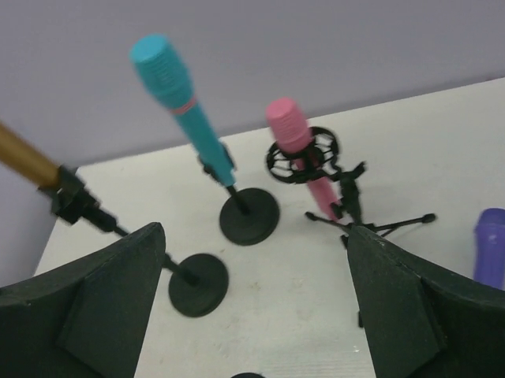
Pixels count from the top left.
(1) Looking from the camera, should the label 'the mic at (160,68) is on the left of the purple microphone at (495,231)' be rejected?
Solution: no
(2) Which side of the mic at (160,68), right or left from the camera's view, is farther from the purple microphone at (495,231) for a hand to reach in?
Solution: left
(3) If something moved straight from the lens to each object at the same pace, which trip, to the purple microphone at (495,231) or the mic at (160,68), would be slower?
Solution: the purple microphone
